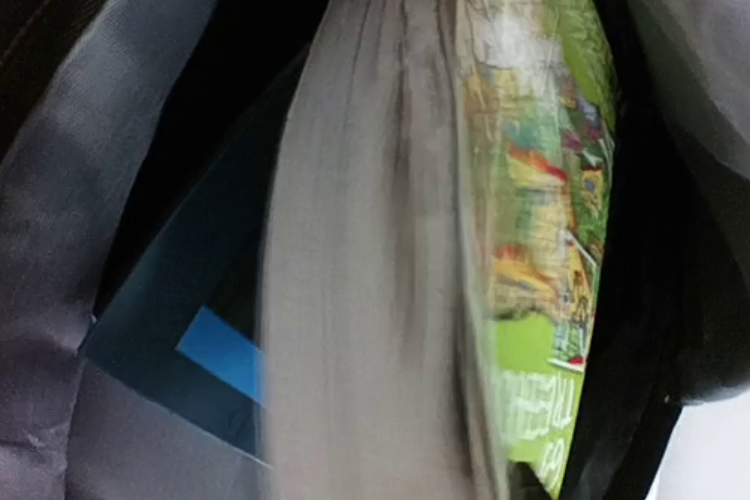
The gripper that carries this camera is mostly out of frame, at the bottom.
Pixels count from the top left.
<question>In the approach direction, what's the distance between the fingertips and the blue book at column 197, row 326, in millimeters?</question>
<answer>~19 millimetres</answer>
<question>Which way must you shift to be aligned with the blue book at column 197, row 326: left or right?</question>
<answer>Left</answer>
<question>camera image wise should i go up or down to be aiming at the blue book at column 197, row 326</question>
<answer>Up</answer>
